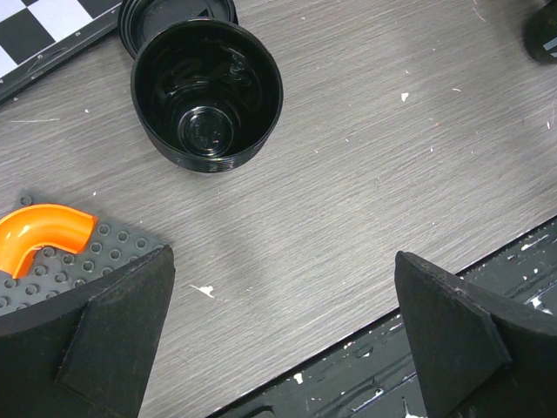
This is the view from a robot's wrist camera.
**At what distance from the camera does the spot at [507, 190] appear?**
~408 millimeters

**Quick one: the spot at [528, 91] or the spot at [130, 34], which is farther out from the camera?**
the spot at [528, 91]

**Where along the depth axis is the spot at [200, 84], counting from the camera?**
~287 millimeters

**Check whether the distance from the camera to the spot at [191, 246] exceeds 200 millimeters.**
yes

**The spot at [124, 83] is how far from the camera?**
~340 millimeters

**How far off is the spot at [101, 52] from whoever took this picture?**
~339 millimeters

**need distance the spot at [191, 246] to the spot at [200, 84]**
~140 millimeters

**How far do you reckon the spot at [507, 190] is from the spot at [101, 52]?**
~435 millimeters

